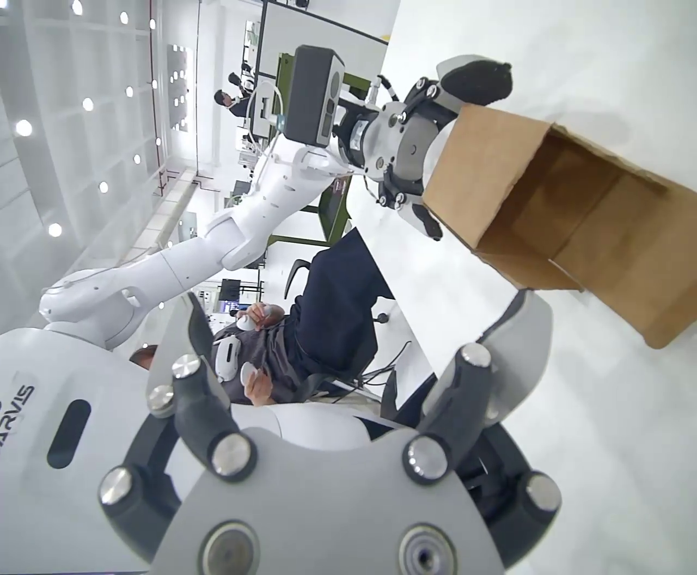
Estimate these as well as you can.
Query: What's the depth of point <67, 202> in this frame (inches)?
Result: 166.3 inches
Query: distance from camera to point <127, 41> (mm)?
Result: 4771 millimetres
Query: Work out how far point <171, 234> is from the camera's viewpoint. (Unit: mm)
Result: 5936 millimetres
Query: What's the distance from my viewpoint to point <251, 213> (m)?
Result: 0.463 metres
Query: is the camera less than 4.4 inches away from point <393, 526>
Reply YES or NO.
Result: YES
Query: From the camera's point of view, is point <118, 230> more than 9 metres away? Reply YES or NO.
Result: NO
